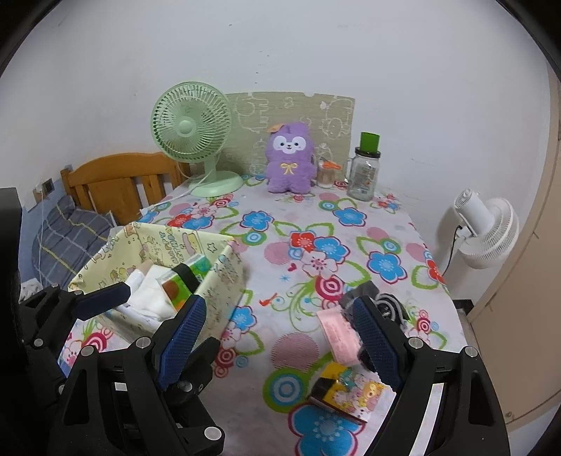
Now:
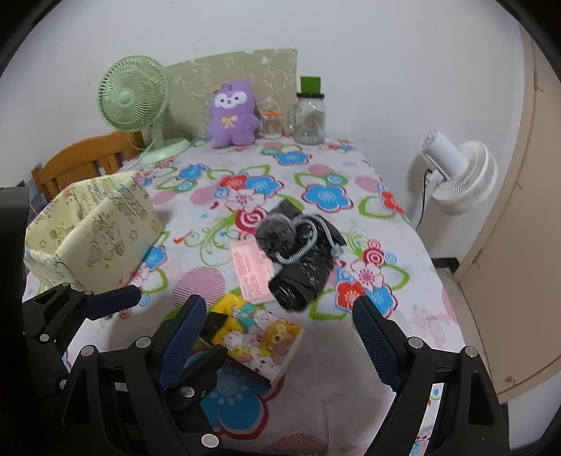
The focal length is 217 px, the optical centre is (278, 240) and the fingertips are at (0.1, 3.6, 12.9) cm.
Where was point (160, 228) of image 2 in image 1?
[243, 287]
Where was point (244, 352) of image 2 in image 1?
[349, 405]
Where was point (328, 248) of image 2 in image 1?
[398, 324]
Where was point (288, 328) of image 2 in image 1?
[376, 386]
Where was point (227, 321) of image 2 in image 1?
[334, 384]
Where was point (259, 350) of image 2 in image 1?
[358, 402]
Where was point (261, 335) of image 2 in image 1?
[359, 393]
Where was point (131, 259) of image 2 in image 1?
[224, 321]
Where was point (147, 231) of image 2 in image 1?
[237, 294]
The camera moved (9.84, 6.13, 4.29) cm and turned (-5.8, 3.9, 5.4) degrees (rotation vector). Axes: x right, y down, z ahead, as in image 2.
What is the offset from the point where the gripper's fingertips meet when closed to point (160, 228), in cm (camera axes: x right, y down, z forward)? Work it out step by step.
Same point in image 1: (243, 287)
Lens distortion: too large to triangulate
Depth ≈ 27.0 cm
Right of the camera ≈ -16.6 cm
Down from the camera ≈ -1.7 cm
Offset = (right, down, depth) - fingertips = (-16.6, -1.7, 27.0) - (0.1, 3.6, 12.9) = (-16.7, -5.3, 14.1) cm
Between the fingers? no
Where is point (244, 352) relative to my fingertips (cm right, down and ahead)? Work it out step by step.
Same point in image 1: (349, 405)
Lens distortion: too large to triangulate
Depth ≈ 14.0 cm
Right of the camera ≈ -2.4 cm
Down from the camera ≈ 8.1 cm
Offset = (right, down, depth) - fingertips = (-2.4, 8.1, 14.0) - (0.1, 3.6, 12.9) = (-2.5, 4.5, 1.1) cm
Between the fingers? no
